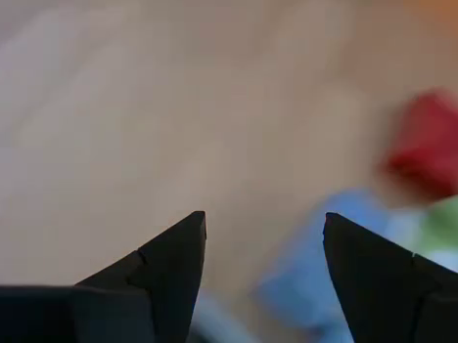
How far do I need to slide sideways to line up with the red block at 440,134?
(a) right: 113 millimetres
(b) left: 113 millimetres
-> (a) right: 113 millimetres
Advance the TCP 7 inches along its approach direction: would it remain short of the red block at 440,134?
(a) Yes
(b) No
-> (b) No
